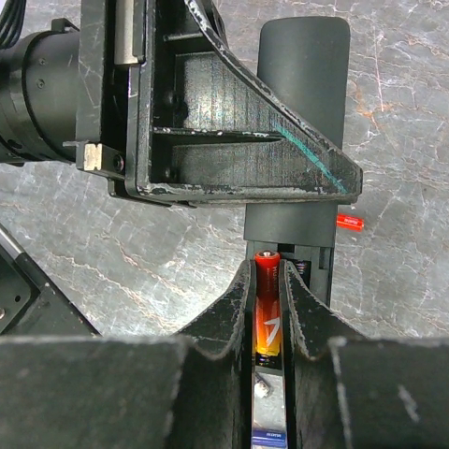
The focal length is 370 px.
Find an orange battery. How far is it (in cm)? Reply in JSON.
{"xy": [347, 222], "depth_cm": 28.9}
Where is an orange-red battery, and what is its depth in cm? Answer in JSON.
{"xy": [267, 331], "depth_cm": 14.9}
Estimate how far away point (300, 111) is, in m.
0.147
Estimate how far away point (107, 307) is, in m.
0.322
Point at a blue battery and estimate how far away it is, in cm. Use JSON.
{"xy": [268, 435], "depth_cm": 26.0}
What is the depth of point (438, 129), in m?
0.303
